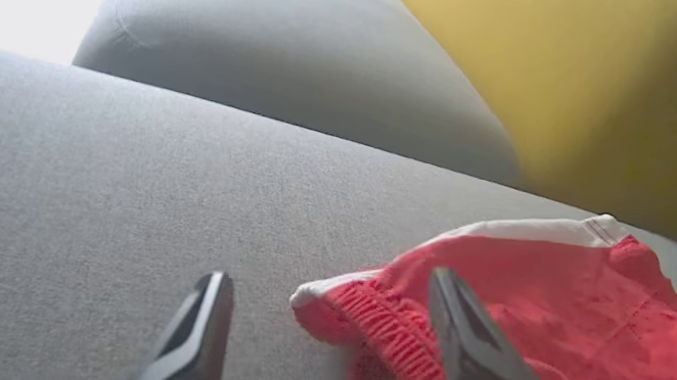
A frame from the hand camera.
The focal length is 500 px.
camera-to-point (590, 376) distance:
23.7 centimeters
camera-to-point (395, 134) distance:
60.8 centimeters
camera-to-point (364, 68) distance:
62.5 centimeters
